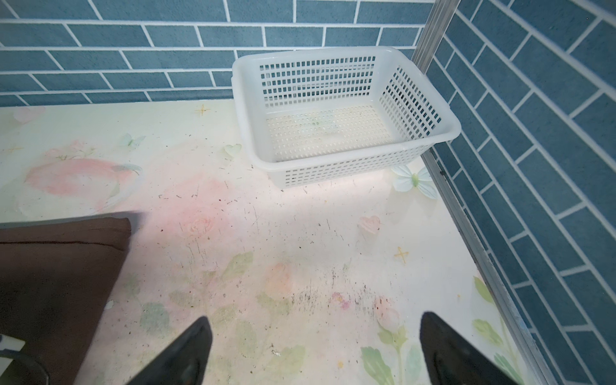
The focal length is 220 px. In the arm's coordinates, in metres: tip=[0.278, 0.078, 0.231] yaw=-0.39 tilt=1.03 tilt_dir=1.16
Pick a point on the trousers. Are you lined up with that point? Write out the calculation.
Trousers: at (56, 266)
Where the gripper would land if lowered vertically: (305, 341)
Error right in the picture: about -0.338 m
Error up in the picture: about 0.084 m
Picture right, in the arm's axes = (cos(yaw), sin(yaw)) = (cos(-0.39), sin(-0.39)) = (0.925, -0.380)
Picture up, in the arm's axes = (-sin(yaw), cos(yaw)) = (0.380, 0.925)
Move = error right * picture right + error up * picture up = -0.338 * (0.925, -0.380) + 0.084 * (0.380, 0.925) = (-0.281, 0.206) m
New position = tip + move = (0.278, 0.078) + (-0.281, 0.206) = (-0.003, 0.284) m
Distance to move = sqrt((-0.281)^2 + 0.206^2) = 0.348 m
Lined up (within 0.02 m)? 0.348 >= 0.02, so no
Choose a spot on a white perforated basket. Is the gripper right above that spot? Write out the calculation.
White perforated basket: at (333, 163)
Where the gripper would land if lowered vertically: (305, 341)
Error right in the picture: about 0.037 m
Error up in the picture: about 0.200 m
Picture right, in the arm's axes = (cos(yaw), sin(yaw)) = (cos(-0.39), sin(-0.39)) = (0.925, -0.380)
Picture up, in the arm's axes = (-sin(yaw), cos(yaw)) = (0.380, 0.925)
Move = error right * picture right + error up * picture up = 0.037 * (0.925, -0.380) + 0.200 * (0.380, 0.925) = (0.110, 0.171) m
New position = tip + move = (0.278, 0.078) + (0.110, 0.171) = (0.388, 0.249) m
Distance to move = sqrt(0.110^2 + 0.171^2) = 0.203 m
Lined up (within 0.02 m)? 0.203 >= 0.02, so no
